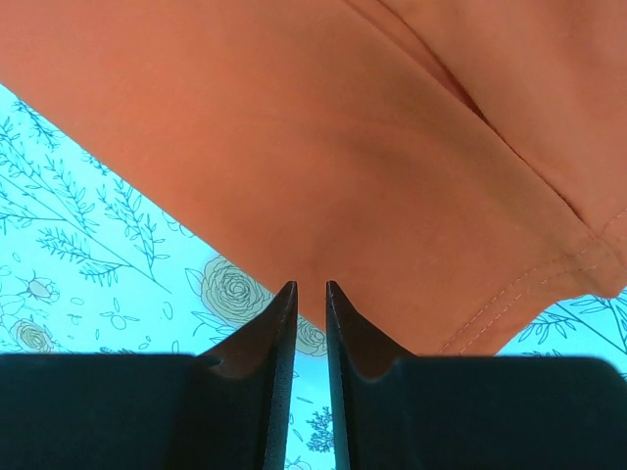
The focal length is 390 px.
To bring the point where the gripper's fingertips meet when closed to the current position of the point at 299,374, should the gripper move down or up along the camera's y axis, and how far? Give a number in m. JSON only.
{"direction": "down", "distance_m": 0.051}

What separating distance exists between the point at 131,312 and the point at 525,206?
193 millimetres

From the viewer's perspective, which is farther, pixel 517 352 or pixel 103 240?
pixel 103 240

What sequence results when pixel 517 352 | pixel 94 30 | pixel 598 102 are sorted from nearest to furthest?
1. pixel 598 102
2. pixel 94 30
3. pixel 517 352

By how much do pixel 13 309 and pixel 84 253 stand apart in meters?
0.071

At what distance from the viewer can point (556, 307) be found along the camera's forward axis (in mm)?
160

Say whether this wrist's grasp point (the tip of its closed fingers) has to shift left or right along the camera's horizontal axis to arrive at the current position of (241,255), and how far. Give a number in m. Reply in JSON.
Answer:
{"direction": "left", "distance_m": 0.031}

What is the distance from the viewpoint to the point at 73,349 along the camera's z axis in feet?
0.735

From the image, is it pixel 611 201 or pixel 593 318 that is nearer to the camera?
pixel 611 201

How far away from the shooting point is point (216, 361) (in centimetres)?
7.3

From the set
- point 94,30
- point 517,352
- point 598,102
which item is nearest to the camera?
point 598,102

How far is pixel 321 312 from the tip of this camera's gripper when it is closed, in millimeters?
30

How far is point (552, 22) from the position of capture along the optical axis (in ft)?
0.386

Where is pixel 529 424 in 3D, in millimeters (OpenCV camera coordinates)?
(17, 15, 30)

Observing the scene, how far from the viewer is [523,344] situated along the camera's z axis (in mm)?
169

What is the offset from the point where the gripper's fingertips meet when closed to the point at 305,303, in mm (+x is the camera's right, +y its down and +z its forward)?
(-3, 10, 25)

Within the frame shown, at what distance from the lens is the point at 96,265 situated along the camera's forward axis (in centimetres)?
19.8

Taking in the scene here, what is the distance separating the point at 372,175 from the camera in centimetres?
14.9

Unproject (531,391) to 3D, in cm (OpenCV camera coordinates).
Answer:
(1.8, 1.3, 3.2)

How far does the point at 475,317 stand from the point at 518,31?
0.344ft

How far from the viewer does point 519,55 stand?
121 millimetres

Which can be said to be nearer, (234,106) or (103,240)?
(234,106)

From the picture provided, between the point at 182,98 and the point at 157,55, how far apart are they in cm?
1.8

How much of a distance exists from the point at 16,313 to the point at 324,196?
7.89 inches

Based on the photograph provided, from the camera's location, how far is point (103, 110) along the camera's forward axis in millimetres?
157

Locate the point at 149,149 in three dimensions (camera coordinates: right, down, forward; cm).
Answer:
(-6.9, -3.8, 16.0)

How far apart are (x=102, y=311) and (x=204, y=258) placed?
74 millimetres
